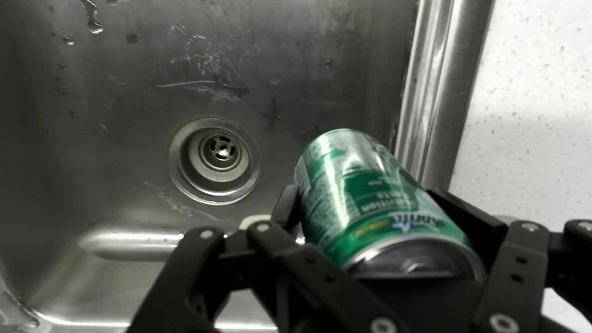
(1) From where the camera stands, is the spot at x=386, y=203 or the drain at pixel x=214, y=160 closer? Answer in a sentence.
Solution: Of the spot at x=386, y=203 and the drain at pixel x=214, y=160, the shallower in depth is the spot at x=386, y=203.
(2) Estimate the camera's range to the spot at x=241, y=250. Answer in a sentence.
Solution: The spot at x=241, y=250 is at a depth of 11.3 cm.
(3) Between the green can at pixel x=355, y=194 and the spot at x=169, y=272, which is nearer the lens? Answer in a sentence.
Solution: Measured from the camera, the closer of the spot at x=169, y=272 and the green can at pixel x=355, y=194 is the spot at x=169, y=272.
